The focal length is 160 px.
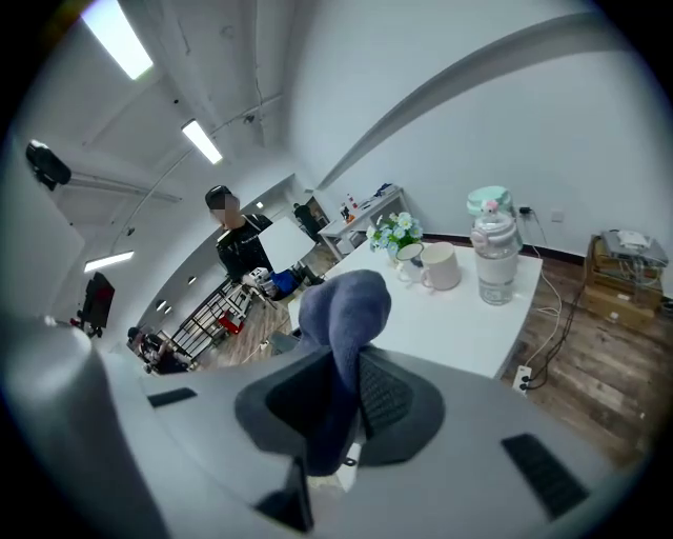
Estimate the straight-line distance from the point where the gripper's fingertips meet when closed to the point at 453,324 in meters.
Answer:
0.30

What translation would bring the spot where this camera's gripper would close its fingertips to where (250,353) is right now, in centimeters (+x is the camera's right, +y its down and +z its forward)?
(-141.6, 131.2, 201.6)

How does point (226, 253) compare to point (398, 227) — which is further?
point (226, 253)

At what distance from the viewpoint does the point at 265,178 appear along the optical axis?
3406 millimetres

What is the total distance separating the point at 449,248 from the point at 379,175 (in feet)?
6.59

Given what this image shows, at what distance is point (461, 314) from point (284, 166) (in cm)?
447.1

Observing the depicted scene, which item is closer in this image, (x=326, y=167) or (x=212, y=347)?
(x=326, y=167)

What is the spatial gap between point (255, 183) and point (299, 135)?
5.429ft

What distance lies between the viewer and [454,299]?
0.31m

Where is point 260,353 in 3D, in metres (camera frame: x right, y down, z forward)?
(-1.166, 1.249, 1.978)

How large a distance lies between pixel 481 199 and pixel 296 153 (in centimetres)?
397.6

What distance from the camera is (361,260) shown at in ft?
2.50

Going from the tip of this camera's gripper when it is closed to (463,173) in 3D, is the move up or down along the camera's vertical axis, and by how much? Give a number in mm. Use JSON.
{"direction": "up", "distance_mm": 856}

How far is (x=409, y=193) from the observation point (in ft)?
5.71

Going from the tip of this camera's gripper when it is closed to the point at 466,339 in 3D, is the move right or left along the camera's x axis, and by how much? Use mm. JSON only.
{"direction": "right", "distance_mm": 239}

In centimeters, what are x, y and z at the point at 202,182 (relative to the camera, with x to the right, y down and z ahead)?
(-322.2, -194.9, 272.8)

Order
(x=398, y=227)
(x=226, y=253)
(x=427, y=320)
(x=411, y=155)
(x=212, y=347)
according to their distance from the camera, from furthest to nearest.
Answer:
1. (x=212, y=347)
2. (x=411, y=155)
3. (x=226, y=253)
4. (x=398, y=227)
5. (x=427, y=320)

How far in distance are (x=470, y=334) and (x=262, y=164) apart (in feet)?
14.99

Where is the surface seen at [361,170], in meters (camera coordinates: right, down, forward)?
(0.294, -1.422, 2.120)

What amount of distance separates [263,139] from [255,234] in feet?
12.21

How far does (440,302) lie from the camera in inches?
13.15

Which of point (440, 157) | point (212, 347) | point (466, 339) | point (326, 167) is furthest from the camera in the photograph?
point (212, 347)

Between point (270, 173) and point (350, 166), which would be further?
point (270, 173)

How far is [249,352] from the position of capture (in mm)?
2165

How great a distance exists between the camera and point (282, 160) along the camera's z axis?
3430 millimetres

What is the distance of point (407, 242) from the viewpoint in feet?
1.46

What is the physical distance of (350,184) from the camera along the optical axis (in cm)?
259.8
